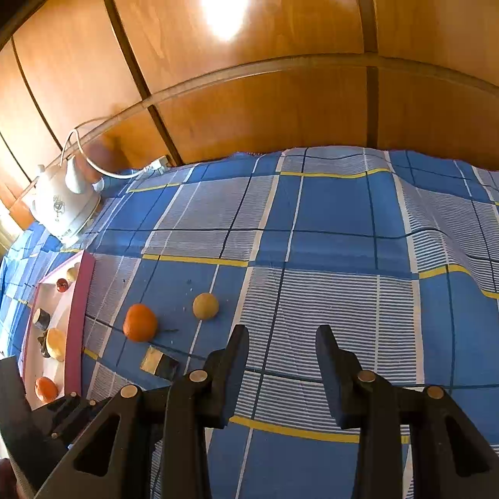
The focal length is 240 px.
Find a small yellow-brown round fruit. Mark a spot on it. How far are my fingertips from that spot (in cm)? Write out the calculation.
Where the fingertips would meet: at (283, 333), depth ≈ 12.9 cm
Small yellow-brown round fruit: at (206, 304), depth ≈ 21.5 cm
Forward = object depth - fingertip depth = 21.5 - 12.9 = 8.6 cm
Right of the fingertips ≈ -7.3 cm
Down from the fingertips ≈ -0.2 cm
Distance = sqrt(forward^2 + right^2 + down^2) = sqrt(8.6^2 + (-7.3)^2 + (-0.2)^2) = 11.3 cm
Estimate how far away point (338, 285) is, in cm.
22.2
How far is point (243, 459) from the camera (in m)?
0.14
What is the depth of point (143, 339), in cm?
20.4
